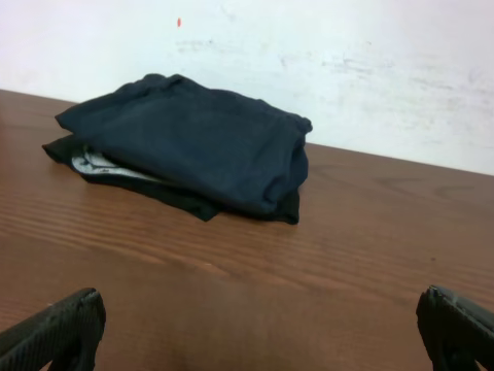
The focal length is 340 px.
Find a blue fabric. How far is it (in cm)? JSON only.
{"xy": [202, 135], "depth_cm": 36.5}
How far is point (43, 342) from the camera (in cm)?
6.9
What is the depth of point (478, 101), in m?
0.556
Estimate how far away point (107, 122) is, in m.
0.357
